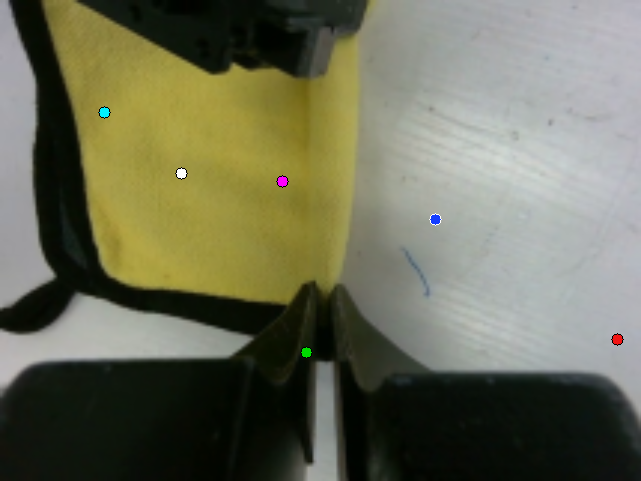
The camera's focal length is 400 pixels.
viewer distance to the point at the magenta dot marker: 6.4 inches.
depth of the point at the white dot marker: 6.6 inches.
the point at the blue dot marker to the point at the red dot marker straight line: 3.5 inches.
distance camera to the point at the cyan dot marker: 6.6 inches.
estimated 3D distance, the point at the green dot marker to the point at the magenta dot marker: 3.6 inches.
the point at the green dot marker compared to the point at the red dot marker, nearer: The point at the green dot marker.
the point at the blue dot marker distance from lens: 6.5 inches.
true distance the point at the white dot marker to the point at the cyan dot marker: 1.7 inches.
